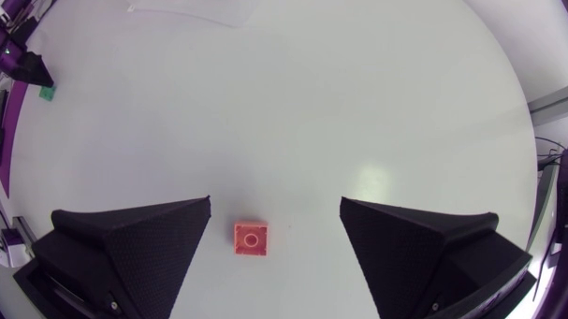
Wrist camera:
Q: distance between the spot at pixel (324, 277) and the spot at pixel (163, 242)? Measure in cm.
19.9 cm

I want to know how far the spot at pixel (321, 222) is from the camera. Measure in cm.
21.4 cm

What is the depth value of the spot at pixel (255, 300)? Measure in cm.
20.2 cm

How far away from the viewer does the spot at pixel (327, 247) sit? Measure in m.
0.212 m

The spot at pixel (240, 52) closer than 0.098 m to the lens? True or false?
false

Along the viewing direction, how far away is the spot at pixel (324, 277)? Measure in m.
0.208 m

